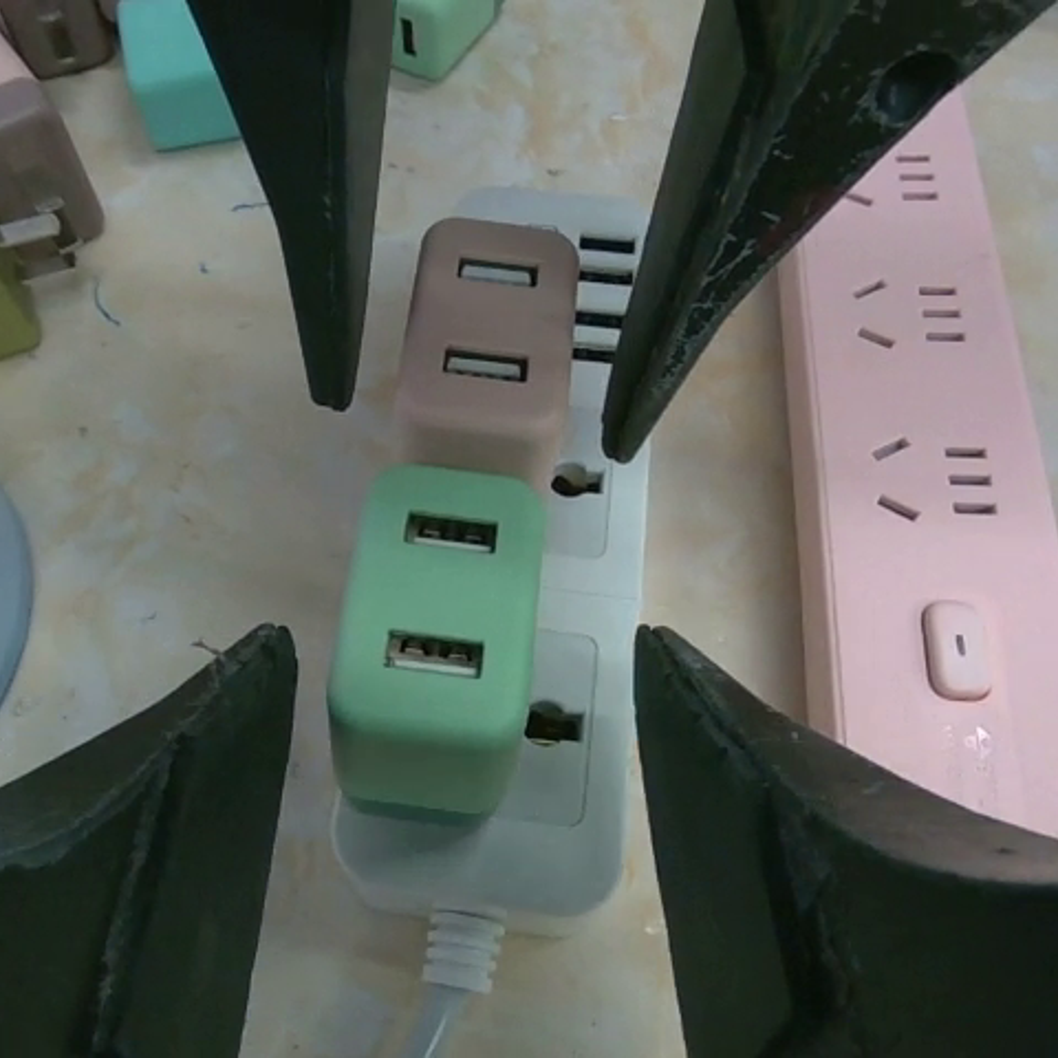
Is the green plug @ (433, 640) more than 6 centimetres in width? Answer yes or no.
No
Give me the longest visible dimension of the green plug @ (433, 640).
About 4.8 centimetres
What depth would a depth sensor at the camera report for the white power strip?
About 15.3 centimetres
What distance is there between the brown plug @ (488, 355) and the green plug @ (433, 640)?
About 4.5 centimetres
